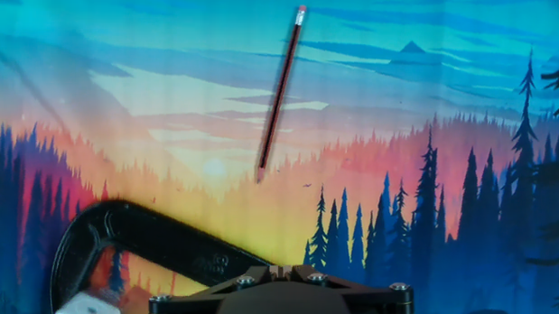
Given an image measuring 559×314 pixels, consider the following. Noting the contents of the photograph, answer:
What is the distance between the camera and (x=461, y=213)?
43.8 cm

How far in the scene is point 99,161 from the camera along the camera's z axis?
1.380 feet

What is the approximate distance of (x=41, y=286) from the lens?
42.1cm

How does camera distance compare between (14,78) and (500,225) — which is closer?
(14,78)

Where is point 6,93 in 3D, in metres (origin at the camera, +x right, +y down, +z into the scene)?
(-0.272, -0.063, 0.412)

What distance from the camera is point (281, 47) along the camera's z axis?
42.5 centimetres

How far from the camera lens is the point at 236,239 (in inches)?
16.99

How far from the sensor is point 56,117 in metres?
0.42

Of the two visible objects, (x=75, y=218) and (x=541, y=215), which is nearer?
(x=75, y=218)

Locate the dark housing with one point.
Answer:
(282,299)

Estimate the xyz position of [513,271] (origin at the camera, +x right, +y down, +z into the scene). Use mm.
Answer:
(256, 125, 442)

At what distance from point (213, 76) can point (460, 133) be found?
267mm

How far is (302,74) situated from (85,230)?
10.63 inches

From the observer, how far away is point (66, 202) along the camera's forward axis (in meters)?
0.42

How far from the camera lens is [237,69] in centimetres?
42.4

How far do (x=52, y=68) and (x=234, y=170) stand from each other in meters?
0.21

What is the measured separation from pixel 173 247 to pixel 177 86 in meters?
0.17
